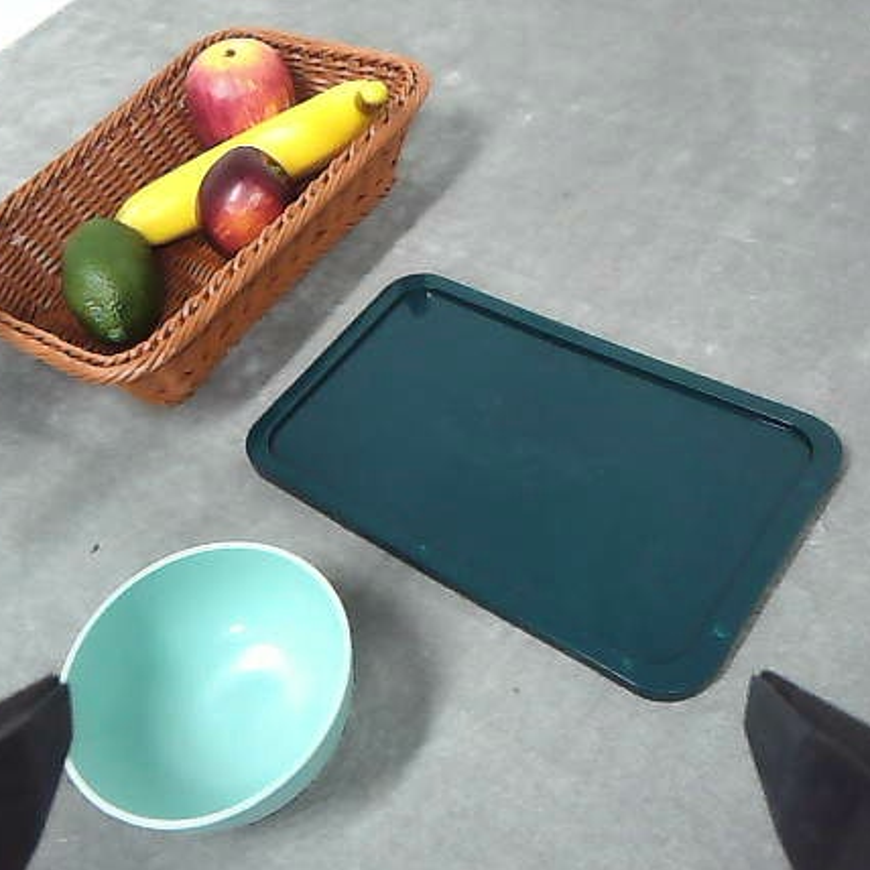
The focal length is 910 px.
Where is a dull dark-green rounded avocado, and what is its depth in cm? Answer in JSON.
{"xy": [110, 277], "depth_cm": 51.9}
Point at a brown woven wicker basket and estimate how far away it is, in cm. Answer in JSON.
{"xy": [29, 277], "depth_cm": 57.5}
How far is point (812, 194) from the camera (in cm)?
53.1
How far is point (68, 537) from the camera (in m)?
0.483
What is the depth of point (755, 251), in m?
0.513
